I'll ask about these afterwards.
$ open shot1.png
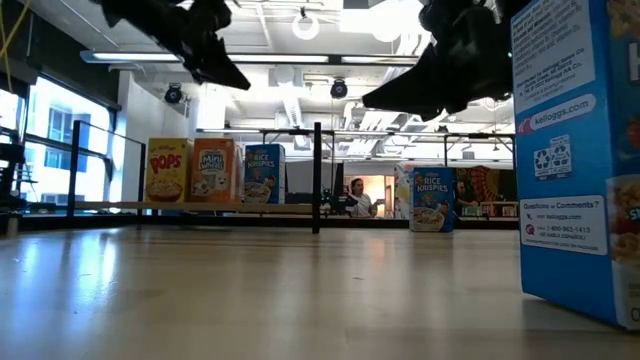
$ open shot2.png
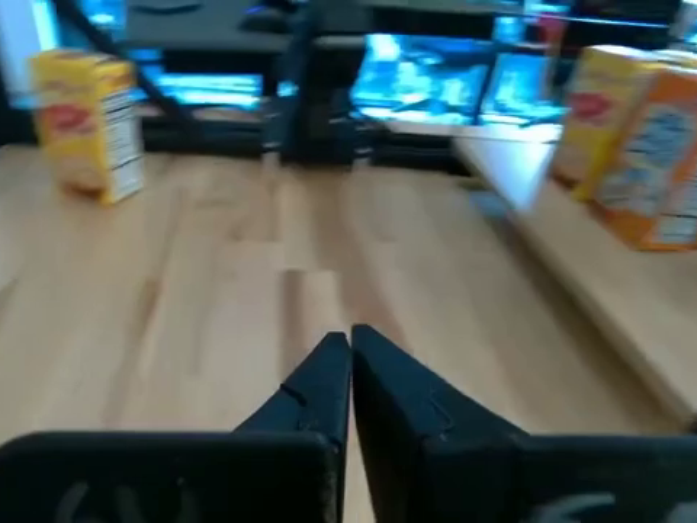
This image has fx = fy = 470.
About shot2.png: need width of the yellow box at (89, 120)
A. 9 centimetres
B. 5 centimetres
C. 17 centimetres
A
